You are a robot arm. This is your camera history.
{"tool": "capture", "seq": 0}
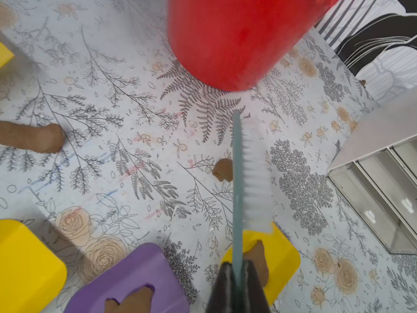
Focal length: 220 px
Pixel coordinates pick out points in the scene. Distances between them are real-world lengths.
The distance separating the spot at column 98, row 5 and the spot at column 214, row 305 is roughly 14 inches.
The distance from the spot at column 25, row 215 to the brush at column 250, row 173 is 8 inches.
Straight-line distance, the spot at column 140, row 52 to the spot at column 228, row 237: 9 inches.
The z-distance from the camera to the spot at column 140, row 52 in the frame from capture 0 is 12 inches.
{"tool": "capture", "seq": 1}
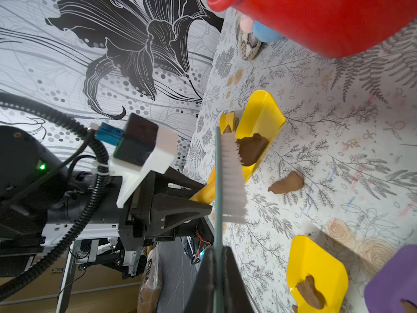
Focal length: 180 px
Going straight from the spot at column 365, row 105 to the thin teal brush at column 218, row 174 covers 8 inches.
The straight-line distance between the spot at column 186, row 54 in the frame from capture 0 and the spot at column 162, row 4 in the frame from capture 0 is 4 inches.
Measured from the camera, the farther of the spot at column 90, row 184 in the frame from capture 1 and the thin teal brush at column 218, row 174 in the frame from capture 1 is the spot at column 90, row 184 in the frame from capture 1.
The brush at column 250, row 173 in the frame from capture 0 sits 5 inches from the camera.
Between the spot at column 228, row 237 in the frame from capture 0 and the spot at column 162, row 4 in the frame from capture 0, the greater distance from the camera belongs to the spot at column 162, row 4 in the frame from capture 0.
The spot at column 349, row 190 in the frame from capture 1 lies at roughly 8 inches from the camera.
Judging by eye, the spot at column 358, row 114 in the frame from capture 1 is 8 inches from the camera.
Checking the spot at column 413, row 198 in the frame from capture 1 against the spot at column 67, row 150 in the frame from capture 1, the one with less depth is the spot at column 413, row 198 in the frame from capture 1.
